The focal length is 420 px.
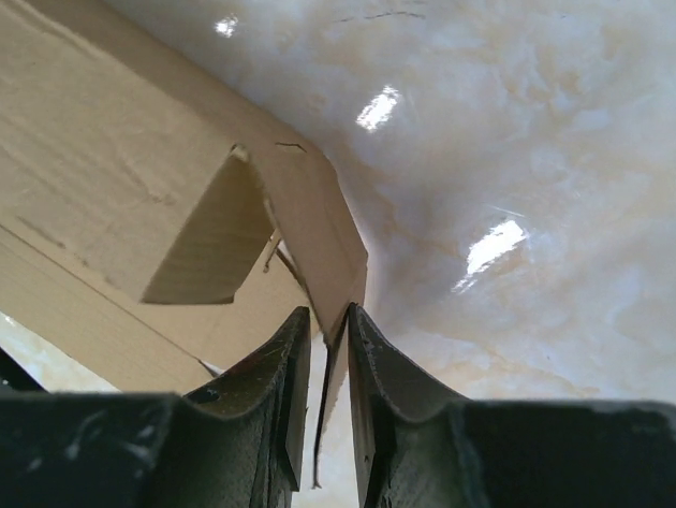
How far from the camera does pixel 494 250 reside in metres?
0.186

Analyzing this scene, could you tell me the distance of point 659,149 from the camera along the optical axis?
0.526 feet

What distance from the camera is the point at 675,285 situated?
0.174 m

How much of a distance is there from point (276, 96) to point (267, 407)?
0.509ft

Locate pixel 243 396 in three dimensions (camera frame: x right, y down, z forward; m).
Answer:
(-0.017, 0.025, 0.073)

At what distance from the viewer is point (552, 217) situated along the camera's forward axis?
0.580ft

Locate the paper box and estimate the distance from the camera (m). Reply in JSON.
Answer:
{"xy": [127, 201], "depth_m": 0.105}

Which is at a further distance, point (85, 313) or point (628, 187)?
point (85, 313)

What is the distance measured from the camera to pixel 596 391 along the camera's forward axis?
0.195 m

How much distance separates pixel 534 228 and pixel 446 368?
3.17 inches

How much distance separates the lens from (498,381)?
20.5 cm

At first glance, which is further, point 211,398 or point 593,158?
point 593,158

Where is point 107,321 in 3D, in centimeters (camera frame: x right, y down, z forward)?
(-13.0, 3.8, 23.6)

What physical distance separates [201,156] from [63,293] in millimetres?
189

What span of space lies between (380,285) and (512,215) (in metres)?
0.067

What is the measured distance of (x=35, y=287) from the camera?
0.789ft

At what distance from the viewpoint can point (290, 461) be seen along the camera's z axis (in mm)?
86
